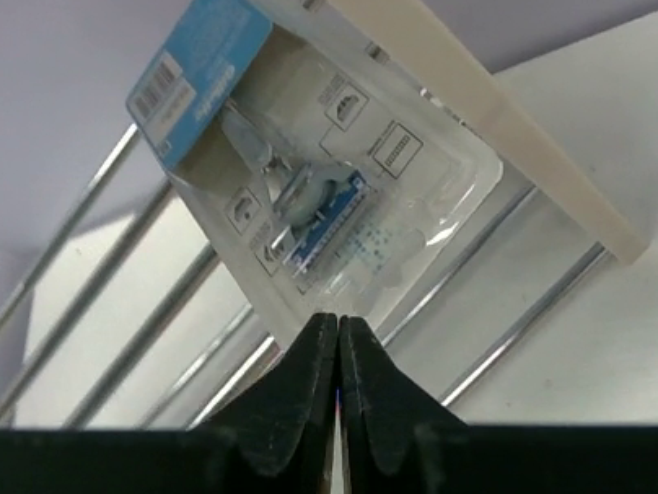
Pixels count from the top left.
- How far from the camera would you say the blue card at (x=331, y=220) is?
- About 24.2 centimetres.
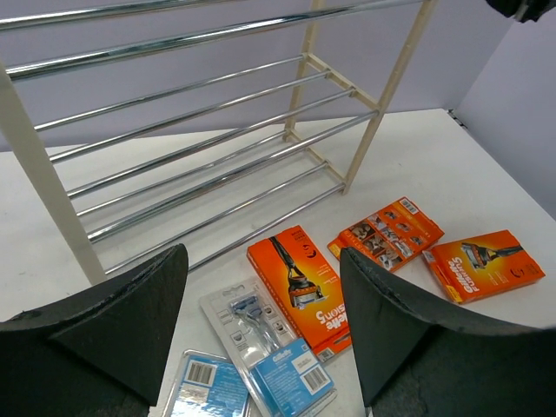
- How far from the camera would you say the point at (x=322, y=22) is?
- About 61.3 centimetres.
